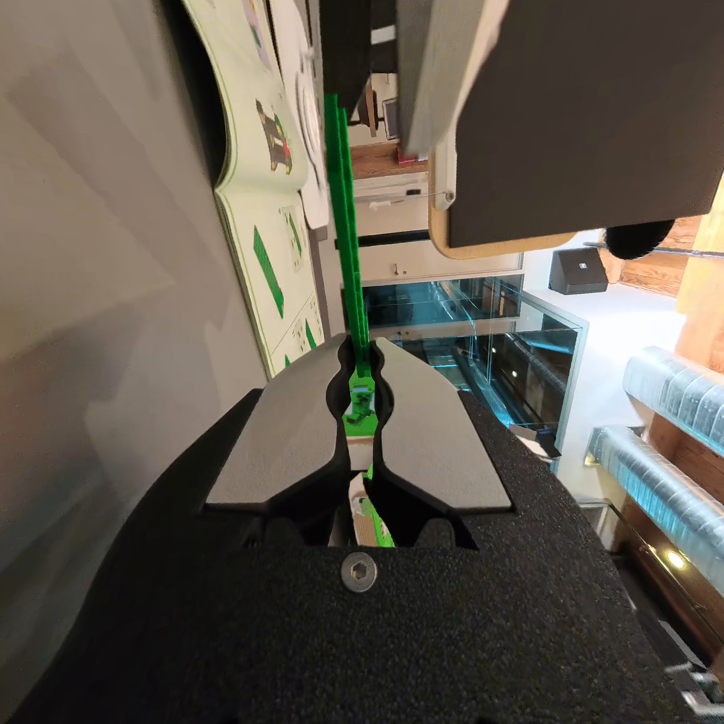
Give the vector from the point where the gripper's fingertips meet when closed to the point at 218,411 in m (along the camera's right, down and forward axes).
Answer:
(-0.071, 0.034, 0.007)

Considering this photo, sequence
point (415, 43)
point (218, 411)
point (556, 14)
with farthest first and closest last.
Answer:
point (556, 14) > point (218, 411) > point (415, 43)

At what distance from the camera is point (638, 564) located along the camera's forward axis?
131.90 inches

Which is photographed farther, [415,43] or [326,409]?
[326,409]

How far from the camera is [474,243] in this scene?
15.65 inches

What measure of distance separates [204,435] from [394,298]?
13.510ft

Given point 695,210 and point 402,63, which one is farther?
point 695,210

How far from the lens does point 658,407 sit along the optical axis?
7.845 ft

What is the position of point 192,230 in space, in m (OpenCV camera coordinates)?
(-0.077, -0.060, 0.139)

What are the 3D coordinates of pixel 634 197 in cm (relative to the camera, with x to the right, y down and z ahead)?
(38.5, -23.2, 42.8)

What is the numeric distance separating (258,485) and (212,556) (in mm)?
15

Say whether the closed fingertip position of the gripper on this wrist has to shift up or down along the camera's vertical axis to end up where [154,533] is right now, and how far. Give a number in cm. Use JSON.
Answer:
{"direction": "down", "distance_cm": 4.2}

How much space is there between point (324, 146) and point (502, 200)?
0.955ft

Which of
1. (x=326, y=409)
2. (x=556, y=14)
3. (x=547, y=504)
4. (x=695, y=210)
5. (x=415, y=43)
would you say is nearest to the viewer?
(x=415, y=43)

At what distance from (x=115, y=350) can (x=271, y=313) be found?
4.97 inches

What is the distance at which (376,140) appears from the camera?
289.5 cm

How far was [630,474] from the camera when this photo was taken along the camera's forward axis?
262.8 cm

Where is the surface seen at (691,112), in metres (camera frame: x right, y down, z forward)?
(0.432, -0.326, 0.398)

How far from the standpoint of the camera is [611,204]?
0.423m

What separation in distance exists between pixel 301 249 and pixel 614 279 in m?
4.440

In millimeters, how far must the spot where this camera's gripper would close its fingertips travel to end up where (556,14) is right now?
446

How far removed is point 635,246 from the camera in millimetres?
1380

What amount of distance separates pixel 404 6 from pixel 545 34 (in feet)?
1.493

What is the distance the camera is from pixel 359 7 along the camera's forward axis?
86 millimetres

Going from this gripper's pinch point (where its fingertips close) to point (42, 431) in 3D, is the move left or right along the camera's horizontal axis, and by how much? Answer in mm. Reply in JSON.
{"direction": "left", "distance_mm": 80}

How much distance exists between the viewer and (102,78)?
9.8cm
